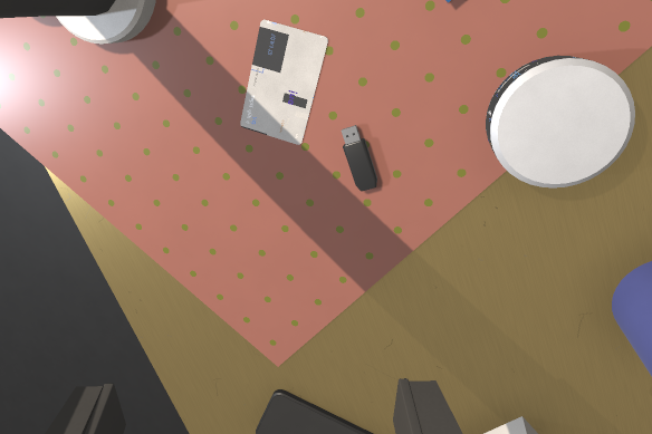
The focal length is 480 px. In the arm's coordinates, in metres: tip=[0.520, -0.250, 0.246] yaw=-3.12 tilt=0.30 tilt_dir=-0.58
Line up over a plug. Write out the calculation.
Plug: pixel (358, 160)
Spot straight below the gripper: (369, 144)
Error right in the image ~ -0.007 m
Error up in the image ~ -0.010 m
Image right, in the arm's axes = (cos(yaw), sin(yaw)) = (cos(-3.12), sin(-3.12)) = (-1.000, -0.022)
Image up, in the arm's axes = (-sin(yaw), cos(yaw)) = (0.022, -1.000)
Move = error right * image right + error up * image up = -0.007 * (-1.000, -0.022) + (-0.010) * (0.022, -1.000) = (0.007, 0.010) m
Goal = tip + move = (0.520, -0.250) + (0.007, 0.010) = (0.527, -0.240) m
Distance to move = sqrt(0.007**2 + 0.010**2) = 0.012 m
Lined up before moving (within 0.02 m)? 0.012 < 0.02, so yes
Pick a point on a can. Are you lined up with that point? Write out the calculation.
Can: pixel (559, 121)
Spot straight below the gripper: (369, 144)
Error right in the image ~ 0.124 m
Error up in the image ~ 0.028 m
Image right, in the arm's axes = (cos(yaw), sin(yaw)) = (cos(-3.12), sin(-3.12)) = (-1.000, -0.022)
Image up, in the arm's axes = (-sin(yaw), cos(yaw)) = (0.022, -1.000)
Move = error right * image right + error up * image up = 0.124 * (-1.000, -0.022) + 0.028 * (0.022, -1.000) = (-0.123, -0.031) m
Goal = tip + move = (0.520, -0.250) + (-0.123, -0.031) = (0.397, -0.281) m
Distance to move = sqrt((-0.123)**2 + (-0.031)**2) = 0.127 m
Lined up (within 0.02 m)? 0.127 >= 0.02, so no
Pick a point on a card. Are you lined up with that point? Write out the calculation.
Card: pixel (283, 80)
Spot straight below the gripper: (369, 144)
Error right in the image ~ -0.069 m
Error up in the image ~ 0.049 m
Image right, in the arm's axes = (cos(yaw), sin(yaw)) = (cos(-3.12), sin(-3.12)) = (-1.000, -0.022)
Image up, in the arm's axes = (-sin(yaw), cos(yaw)) = (0.022, -1.000)
Move = error right * image right + error up * image up = -0.069 * (-1.000, -0.022) + 0.049 * (0.022, -1.000) = (0.070, -0.047) m
Goal = tip + move = (0.520, -0.250) + (0.070, -0.047) = (0.590, -0.297) m
Distance to move = sqrt(0.070**2 + (-0.047)**2) = 0.084 m
Lined up (within 0.02 m)? 0.084 >= 0.02, so no
